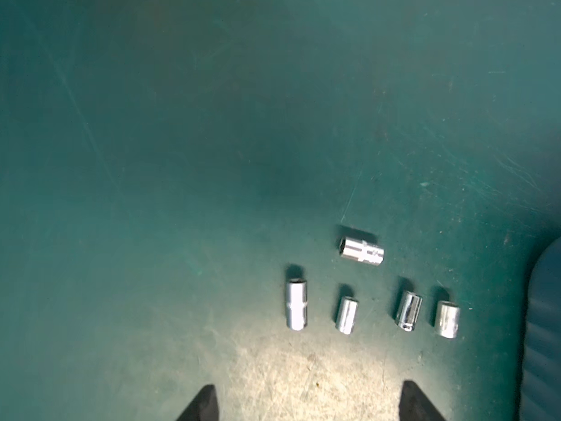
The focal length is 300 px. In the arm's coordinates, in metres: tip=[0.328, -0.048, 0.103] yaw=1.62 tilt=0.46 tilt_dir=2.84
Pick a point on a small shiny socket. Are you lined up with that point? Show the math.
Small shiny socket: at (348, 304)
Where the gripper would land: (287, 289)
Error right in the image ≈ 0.037 m
Error up in the image ≈ -0.012 m
Image right, in the arm's axes = (cos(yaw), sin(yaw)) = (cos(1.62), sin(1.62)) = (-0.049, 0.999)
Image up, in the arm's axes = (-sin(yaw), cos(yaw)) = (-0.999, -0.049)
Move = error right × image right + error up × image up = 0.037 × (-0.049, 0.999) + (-0.012) × (-0.999, -0.049) = (0.010, 0.038) m
Goal = tip + move = (0.328, -0.048) + (0.010, 0.038) = (0.338, -0.010) m
Length of the move = √(0.010² + 0.038²) = 0.039 m
Lined up (within 0.02 m)? 0.039 ≥ 0.02, so no
